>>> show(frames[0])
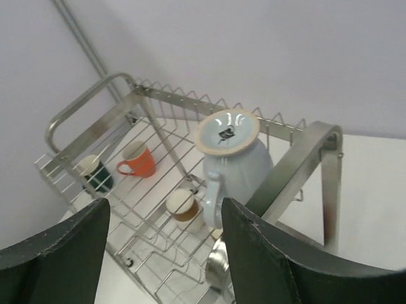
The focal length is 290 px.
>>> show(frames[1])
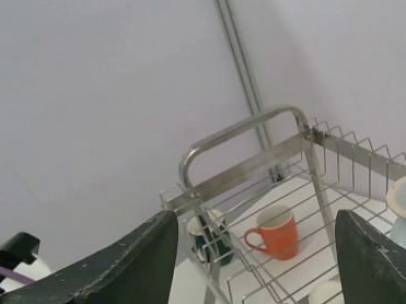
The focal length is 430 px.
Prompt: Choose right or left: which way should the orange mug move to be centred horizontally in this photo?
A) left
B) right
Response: A

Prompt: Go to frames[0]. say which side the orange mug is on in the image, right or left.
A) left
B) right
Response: A

